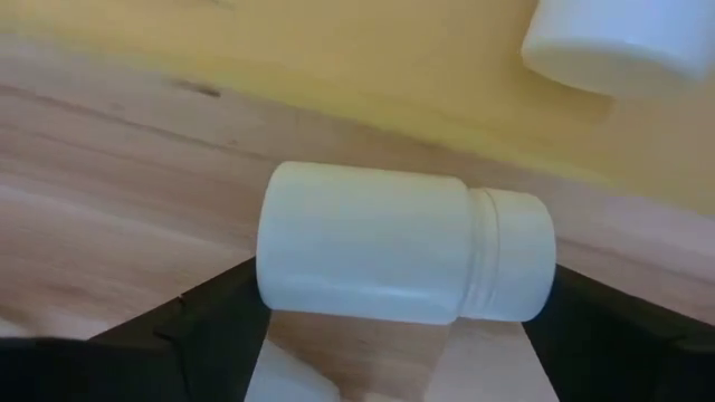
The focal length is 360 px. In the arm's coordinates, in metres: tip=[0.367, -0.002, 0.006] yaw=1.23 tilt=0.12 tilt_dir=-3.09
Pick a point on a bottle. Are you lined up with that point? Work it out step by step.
Bottle: pixel (396, 246)
Going straight down, the gripper lands at: (394, 264)
Error right in the image ≈ -0.001 m
Error up in the image ≈ 0.015 m
Image right, in the arm's axes = (cos(yaw), sin(yaw)) = (cos(1.23), sin(1.23)) = (0.334, 0.942)
Image up, in the arm's axes = (-sin(yaw), cos(yaw)) = (-0.942, 0.334)
Move = error right · image right + error up · image up = -0.001 · (0.334, 0.942) + 0.015 · (-0.942, 0.334) = (-0.014, 0.004) m
Target = tip + move = (0.367, -0.002) + (-0.014, 0.004) = (0.353, 0.002) m
Length of the move = √((-0.014)² + 0.004²) = 0.015 m
Lined up (within 0.02 m)? 0.015 < 0.02, so yes
